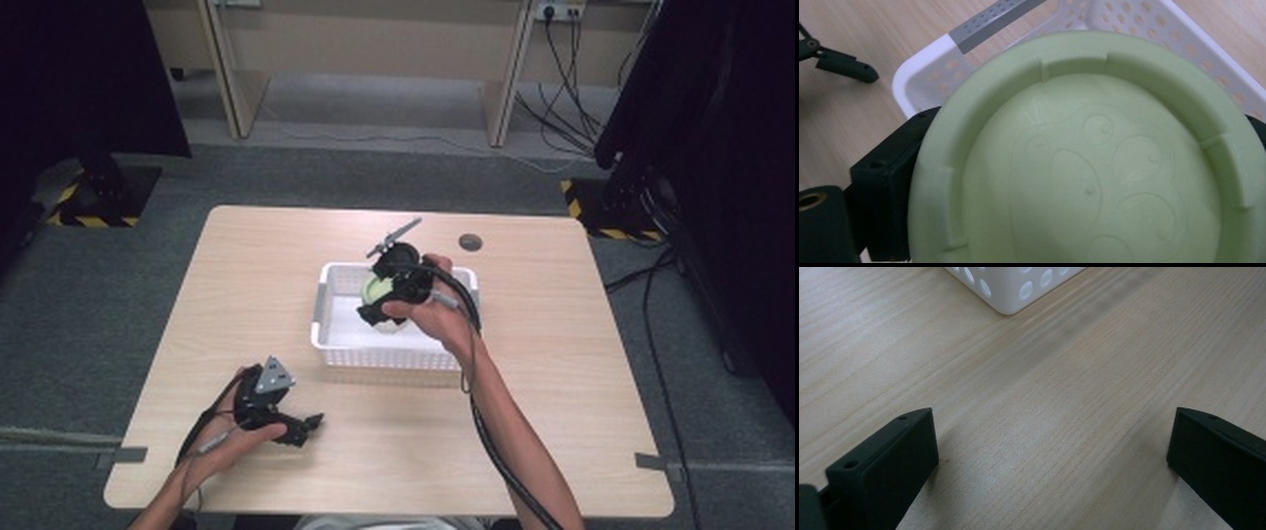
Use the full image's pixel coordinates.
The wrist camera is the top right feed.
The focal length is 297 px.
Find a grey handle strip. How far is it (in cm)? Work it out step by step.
Position in the image: (1002, 6)
Edge pixels: (1000, 0), (1013, 21)
Size in the image = √((1013 - 1000)² + (21 - 0)²) = 25 px
Actual size ≈ 1.6 cm
Distance = focal length × actual size / size in the image = 297 × 1.6 / 25 = 19.0 cm
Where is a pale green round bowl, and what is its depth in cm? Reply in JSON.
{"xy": [1089, 141], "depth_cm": 7.3}
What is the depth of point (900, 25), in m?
0.27
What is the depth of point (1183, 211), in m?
0.07
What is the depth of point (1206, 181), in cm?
7.2
